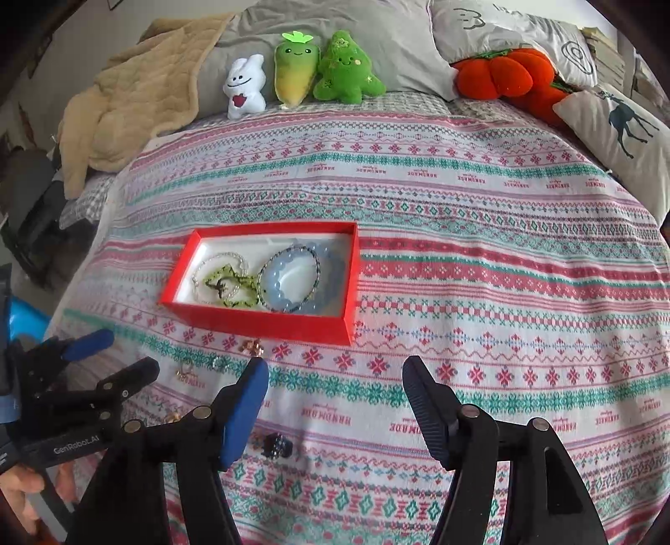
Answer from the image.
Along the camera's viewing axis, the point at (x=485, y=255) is 235 millimeters out.
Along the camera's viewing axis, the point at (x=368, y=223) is 269 millimeters out.
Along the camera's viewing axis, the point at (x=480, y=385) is 181 millimeters out.
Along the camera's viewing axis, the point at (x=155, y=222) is 342 millimeters out.
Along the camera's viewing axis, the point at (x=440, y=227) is 267 millimeters out.
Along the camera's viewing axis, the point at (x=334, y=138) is 349 millimeters out.
